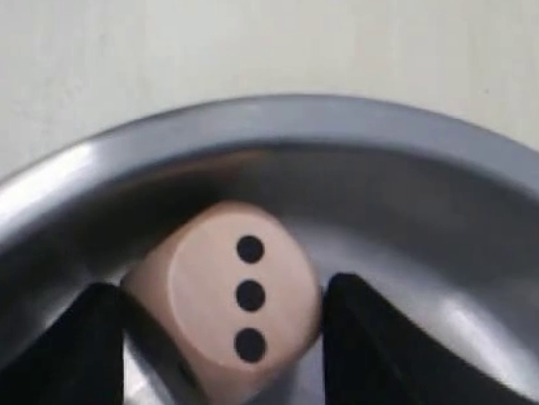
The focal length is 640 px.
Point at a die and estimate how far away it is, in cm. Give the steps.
Position in the image: (229, 286)
Edges: (183, 226), (285, 369)
Size in pixels = sqrt((285 - 183)^2 + (369 - 226)^2) = 176 px
Actual size ≈ 3.0 cm
Depth = focal length * actual size / size in pixels = 640 * 3.0 / 176 = 10.9 cm
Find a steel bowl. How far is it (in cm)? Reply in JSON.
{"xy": [490, 244], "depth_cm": 12.9}
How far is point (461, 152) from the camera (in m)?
0.114
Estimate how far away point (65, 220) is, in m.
0.098
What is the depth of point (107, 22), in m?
0.152
